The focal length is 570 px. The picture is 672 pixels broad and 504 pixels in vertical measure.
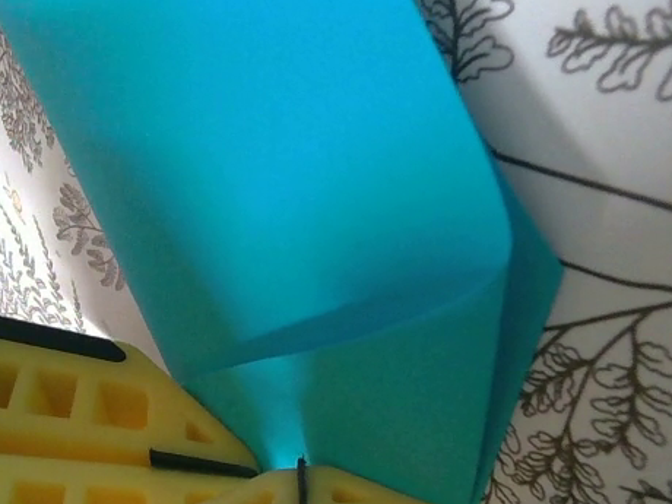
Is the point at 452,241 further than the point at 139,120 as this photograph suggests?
No

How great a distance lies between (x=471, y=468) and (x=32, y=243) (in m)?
0.168

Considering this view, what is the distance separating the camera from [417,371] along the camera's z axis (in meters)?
0.071

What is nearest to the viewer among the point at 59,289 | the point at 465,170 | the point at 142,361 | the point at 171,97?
the point at 465,170

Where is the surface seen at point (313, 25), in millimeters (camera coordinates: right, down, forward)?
(-3, -27, 68)

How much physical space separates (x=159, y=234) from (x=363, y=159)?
0.055 metres

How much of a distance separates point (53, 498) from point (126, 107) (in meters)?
0.067

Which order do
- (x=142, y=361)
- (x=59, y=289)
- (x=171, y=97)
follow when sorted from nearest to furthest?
1. (x=171, y=97)
2. (x=142, y=361)
3. (x=59, y=289)

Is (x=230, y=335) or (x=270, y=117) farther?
(x=230, y=335)

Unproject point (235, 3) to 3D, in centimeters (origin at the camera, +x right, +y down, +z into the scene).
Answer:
(-1.3, -3.2, 7.5)

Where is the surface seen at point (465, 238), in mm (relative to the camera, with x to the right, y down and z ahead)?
(14, -1, 62)

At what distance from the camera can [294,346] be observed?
87 millimetres

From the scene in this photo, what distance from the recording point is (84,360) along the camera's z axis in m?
0.106

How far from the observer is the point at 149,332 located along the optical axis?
0.431 ft

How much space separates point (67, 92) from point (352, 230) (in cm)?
7.4

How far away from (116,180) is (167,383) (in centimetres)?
4.2

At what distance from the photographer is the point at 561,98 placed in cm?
4.9

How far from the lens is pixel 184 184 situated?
0.096 meters

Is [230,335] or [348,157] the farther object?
[230,335]

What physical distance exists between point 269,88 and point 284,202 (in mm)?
15

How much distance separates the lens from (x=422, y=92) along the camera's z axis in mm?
60

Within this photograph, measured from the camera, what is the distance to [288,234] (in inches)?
3.21

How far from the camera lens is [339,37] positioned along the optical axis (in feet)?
0.216
